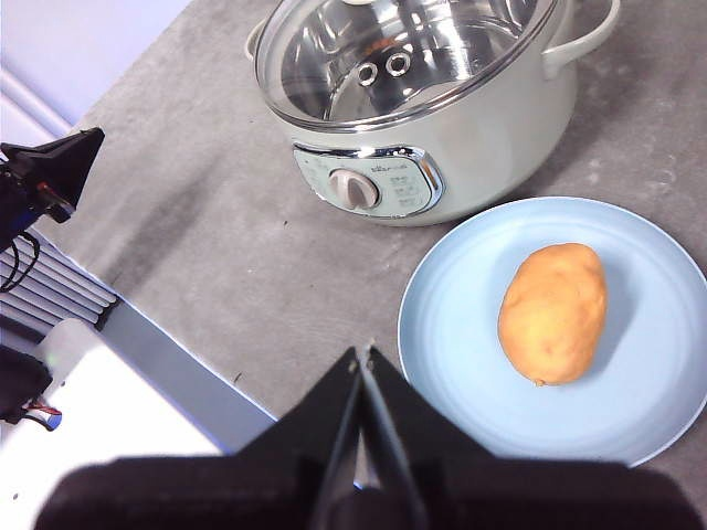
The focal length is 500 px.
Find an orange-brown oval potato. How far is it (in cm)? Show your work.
Location: (554, 309)
Edge pixels: (531, 379), (576, 243)
Size in the image = sqrt((576 - 531)^2 + (379 - 243)^2) = 143 px
Real size ≈ 9.0 cm
Depth = focal length * real size / size in the image = 500 * 9.0 / 143 = 31.5 cm
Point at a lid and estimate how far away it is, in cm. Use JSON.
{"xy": [343, 65], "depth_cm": 46.4}
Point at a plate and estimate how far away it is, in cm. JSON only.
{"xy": [642, 392], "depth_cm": 31.0}
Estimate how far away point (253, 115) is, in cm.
60.8
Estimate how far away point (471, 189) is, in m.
0.370
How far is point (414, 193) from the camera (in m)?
0.360
